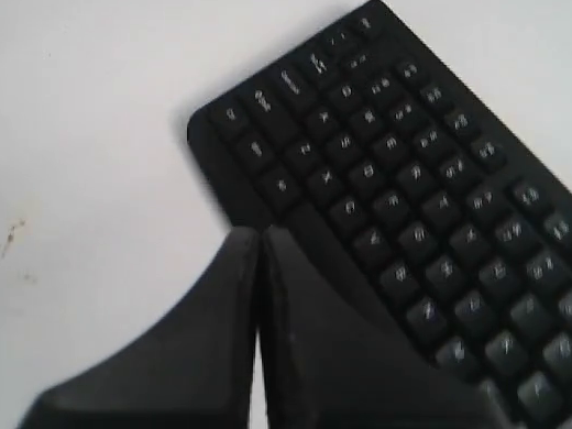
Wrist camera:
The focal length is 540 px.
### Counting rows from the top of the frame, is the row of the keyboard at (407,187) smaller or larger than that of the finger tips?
Smaller.

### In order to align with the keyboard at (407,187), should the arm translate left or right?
Right.

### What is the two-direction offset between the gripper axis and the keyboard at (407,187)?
Right: 3.0 inches; down: 1.6 inches.

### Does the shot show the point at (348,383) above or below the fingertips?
Below.

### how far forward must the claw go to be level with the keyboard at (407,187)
~5.6 inches.

